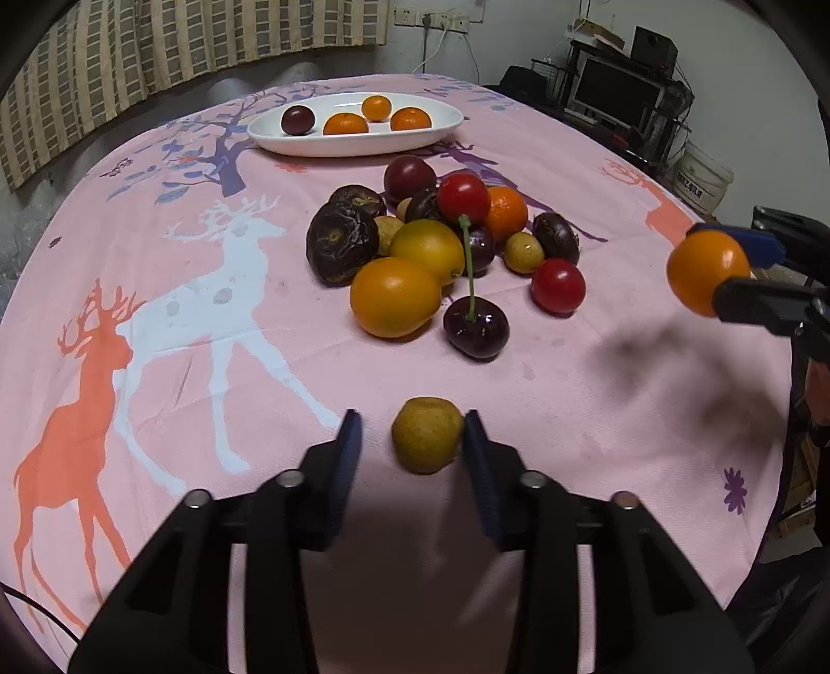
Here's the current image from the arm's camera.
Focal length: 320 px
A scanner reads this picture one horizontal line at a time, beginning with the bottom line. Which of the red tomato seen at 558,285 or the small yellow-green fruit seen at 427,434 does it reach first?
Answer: The small yellow-green fruit
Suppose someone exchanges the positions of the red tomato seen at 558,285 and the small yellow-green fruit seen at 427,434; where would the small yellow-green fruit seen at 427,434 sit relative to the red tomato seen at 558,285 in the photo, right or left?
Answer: Right
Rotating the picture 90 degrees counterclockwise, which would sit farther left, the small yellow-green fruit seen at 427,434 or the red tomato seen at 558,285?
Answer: The red tomato
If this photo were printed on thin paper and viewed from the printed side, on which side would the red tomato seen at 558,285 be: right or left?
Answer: Right
